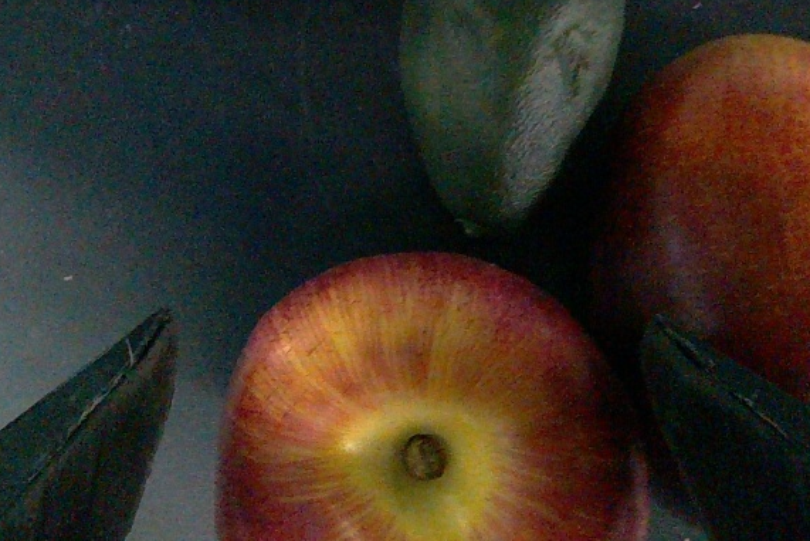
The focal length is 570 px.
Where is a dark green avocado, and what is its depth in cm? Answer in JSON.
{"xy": [512, 44], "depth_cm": 12.3}
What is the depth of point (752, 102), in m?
0.123
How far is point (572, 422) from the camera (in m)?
0.087
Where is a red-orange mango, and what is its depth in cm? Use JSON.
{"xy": [724, 186], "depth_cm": 11.5}
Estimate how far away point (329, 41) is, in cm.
17.3
